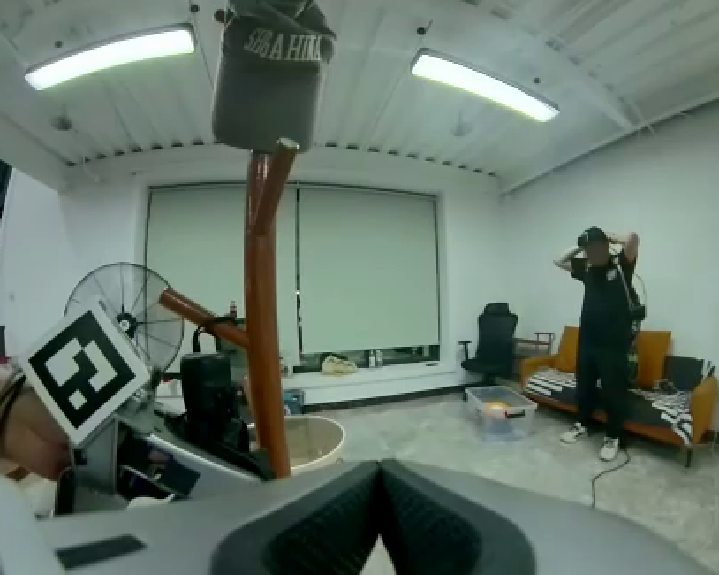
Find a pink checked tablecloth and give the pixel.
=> No pink checked tablecloth in this image
Determine whether the point at x=573, y=115 or the point at x=589, y=172 is closer to the camera.
=> The point at x=573, y=115
Where in the image can you see a person?
=> x=605, y=340
Do you see a stand anywhere? Yes or no?
=> Yes
